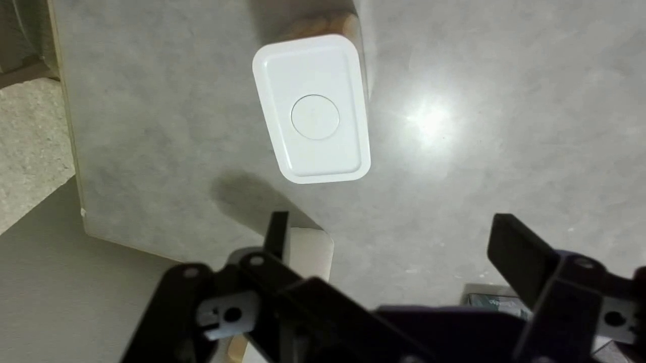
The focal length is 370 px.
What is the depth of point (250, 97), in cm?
56.8
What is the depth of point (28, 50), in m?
0.90
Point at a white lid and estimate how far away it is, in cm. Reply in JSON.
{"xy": [306, 68], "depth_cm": 36.1}
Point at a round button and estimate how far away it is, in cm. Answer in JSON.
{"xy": [315, 112], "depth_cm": 38.5}
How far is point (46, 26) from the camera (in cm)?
59.9
